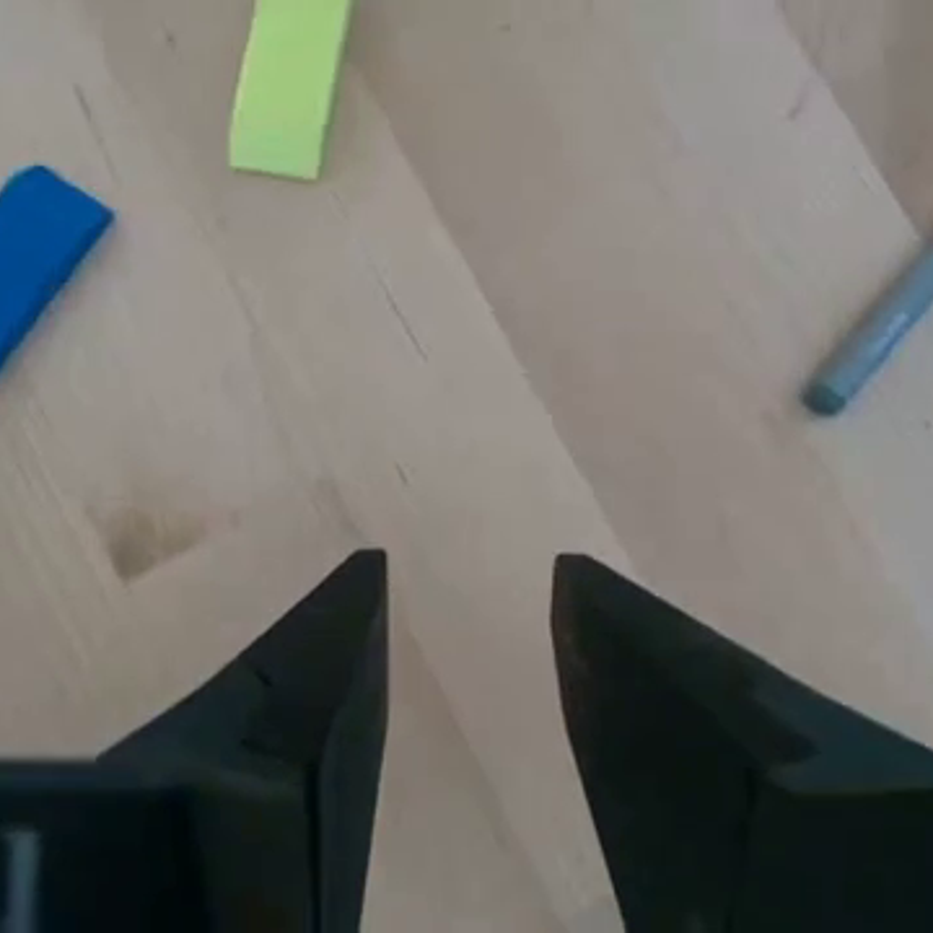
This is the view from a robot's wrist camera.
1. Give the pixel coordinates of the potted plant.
can't see any potted plant
2. What's the horizontal offset of the grey-blue pencil located at (929,265) from the tool tip in this view? A rough figure will do. Write numbers in words.
eleven centimetres to the right
